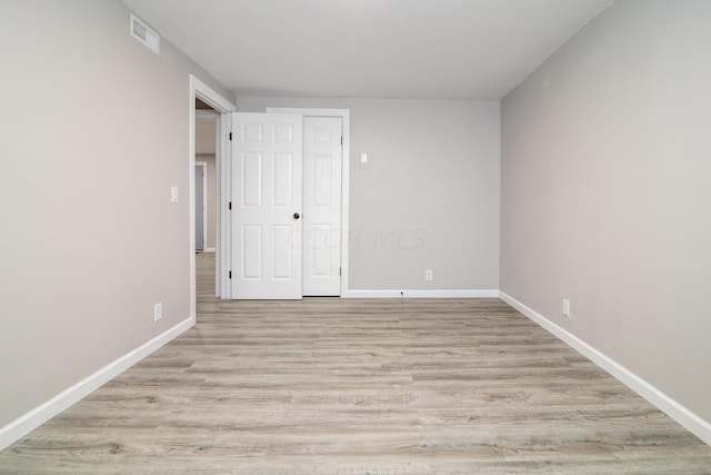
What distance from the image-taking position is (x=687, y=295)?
1794mm

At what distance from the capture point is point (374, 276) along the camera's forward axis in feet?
14.8

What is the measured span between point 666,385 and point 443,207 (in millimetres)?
2873

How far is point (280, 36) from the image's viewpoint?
283cm

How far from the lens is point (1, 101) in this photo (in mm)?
1573

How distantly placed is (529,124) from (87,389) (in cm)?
418

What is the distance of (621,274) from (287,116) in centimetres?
354

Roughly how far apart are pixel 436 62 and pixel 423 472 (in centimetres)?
320

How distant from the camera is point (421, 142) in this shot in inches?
175

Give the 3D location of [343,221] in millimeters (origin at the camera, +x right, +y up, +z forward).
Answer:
(-145, 193, 4457)

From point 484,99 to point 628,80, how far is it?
228 centimetres

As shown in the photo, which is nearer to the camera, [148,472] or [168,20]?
[148,472]

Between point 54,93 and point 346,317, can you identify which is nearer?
point 54,93

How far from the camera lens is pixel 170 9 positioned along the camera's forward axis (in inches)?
97.2

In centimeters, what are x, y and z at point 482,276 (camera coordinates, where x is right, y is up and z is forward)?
(160, -49, 452)

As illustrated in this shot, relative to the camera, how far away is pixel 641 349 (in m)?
2.11

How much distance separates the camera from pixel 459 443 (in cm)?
165

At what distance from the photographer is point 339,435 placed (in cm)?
170

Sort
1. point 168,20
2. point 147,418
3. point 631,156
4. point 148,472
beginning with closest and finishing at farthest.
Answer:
point 148,472 → point 147,418 → point 631,156 → point 168,20

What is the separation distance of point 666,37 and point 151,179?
3.35m

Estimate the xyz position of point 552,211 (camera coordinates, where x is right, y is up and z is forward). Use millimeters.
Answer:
(1727, 224, 3146)

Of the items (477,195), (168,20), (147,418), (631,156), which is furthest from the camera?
(477,195)

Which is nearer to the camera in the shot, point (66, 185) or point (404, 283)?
point (66, 185)
